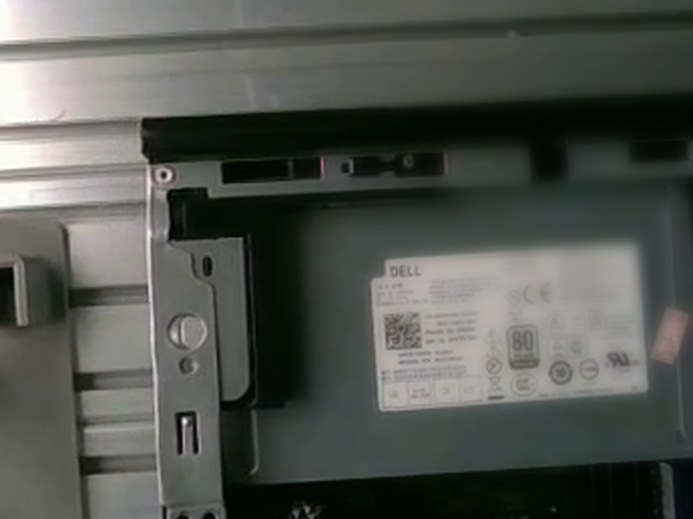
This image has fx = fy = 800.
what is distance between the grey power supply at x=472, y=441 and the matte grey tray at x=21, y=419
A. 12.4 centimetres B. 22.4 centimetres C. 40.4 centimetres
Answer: B. 22.4 centimetres
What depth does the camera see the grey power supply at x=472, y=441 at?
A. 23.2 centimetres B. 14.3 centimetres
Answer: A. 23.2 centimetres
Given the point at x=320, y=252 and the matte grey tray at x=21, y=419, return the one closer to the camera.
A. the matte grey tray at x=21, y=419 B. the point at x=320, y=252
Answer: B. the point at x=320, y=252
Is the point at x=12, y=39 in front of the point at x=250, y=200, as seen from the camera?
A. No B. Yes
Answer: A. No
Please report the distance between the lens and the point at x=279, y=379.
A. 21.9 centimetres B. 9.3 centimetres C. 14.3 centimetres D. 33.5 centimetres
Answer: A. 21.9 centimetres
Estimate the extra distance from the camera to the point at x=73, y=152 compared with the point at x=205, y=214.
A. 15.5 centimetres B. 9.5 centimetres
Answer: A. 15.5 centimetres
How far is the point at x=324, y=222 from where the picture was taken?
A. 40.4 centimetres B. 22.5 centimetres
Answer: B. 22.5 centimetres
